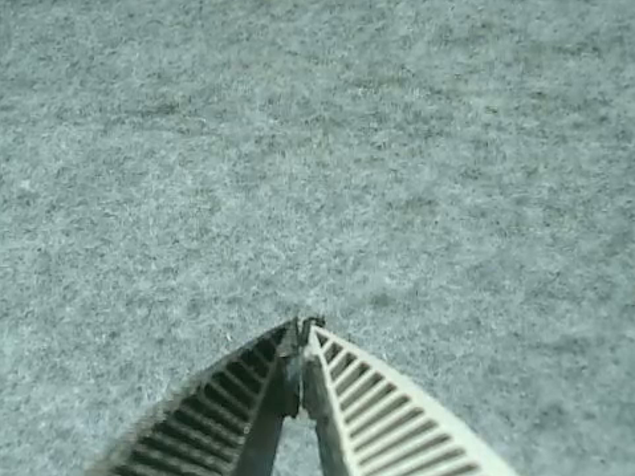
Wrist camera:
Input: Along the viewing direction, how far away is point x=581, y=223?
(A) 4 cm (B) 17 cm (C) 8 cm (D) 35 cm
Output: B
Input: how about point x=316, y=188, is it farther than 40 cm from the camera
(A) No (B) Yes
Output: A
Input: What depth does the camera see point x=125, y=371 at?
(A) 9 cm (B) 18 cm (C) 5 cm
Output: B
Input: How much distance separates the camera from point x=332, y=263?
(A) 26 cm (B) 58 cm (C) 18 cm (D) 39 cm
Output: C
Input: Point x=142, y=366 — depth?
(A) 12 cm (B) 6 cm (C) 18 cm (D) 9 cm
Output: C
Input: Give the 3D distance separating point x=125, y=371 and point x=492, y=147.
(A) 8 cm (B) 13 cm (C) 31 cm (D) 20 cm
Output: B
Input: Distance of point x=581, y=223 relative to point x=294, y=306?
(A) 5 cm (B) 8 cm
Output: B
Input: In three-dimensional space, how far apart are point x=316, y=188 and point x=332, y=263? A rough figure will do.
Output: 3 cm.
